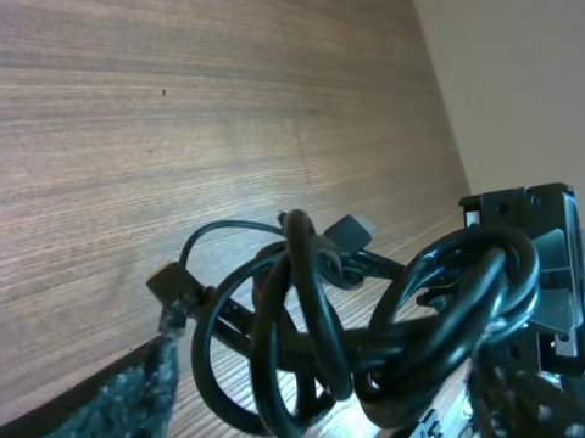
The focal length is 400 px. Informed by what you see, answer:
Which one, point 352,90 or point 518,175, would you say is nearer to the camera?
point 352,90

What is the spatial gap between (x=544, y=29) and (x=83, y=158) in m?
0.773

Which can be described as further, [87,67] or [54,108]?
[87,67]

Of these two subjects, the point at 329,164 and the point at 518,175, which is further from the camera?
the point at 518,175

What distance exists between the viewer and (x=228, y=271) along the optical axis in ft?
1.330

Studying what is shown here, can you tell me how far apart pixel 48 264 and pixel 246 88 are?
278 millimetres

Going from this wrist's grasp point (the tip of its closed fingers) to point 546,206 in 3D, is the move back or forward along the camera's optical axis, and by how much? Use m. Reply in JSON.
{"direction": "forward", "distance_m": 0.097}

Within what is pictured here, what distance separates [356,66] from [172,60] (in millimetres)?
324

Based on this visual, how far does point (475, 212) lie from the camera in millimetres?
232

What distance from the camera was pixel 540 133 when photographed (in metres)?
0.713

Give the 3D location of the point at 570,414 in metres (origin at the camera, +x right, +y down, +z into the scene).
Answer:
(0.044, 0.031, 0.058)

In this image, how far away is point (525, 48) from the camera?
70.3 cm

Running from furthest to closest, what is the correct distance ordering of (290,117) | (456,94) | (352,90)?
(456,94), (352,90), (290,117)

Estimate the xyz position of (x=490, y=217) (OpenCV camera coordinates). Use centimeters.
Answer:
(11.4, -0.1, 21.8)

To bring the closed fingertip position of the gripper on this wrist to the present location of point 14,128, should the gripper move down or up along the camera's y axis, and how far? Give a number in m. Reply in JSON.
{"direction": "up", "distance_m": 0.102}

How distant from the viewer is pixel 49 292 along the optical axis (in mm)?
305

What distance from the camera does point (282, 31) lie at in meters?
0.528

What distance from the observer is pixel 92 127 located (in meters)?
0.348

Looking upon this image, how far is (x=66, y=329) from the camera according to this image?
12.12 inches

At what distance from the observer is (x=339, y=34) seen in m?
0.616

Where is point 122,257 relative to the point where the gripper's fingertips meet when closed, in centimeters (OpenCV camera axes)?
(-14.9, -0.2, 24.9)

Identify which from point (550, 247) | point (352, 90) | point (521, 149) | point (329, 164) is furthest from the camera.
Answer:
point (521, 149)

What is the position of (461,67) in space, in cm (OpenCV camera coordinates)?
(35.1, -31.6, 79.1)

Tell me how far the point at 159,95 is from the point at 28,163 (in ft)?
0.434

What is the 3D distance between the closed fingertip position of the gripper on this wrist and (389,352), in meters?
0.016

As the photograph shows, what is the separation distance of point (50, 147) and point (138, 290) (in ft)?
0.433

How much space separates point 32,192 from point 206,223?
0.470ft
